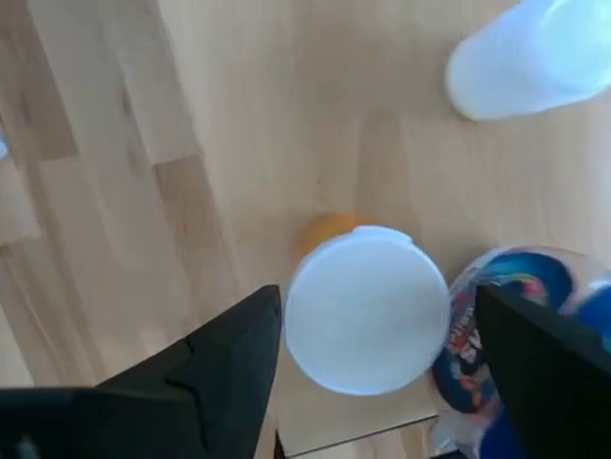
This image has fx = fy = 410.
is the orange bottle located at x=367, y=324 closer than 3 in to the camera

no

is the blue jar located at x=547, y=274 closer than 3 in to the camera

no

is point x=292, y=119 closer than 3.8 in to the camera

no

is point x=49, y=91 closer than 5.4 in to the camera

no

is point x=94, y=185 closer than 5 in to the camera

no

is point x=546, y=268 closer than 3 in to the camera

no

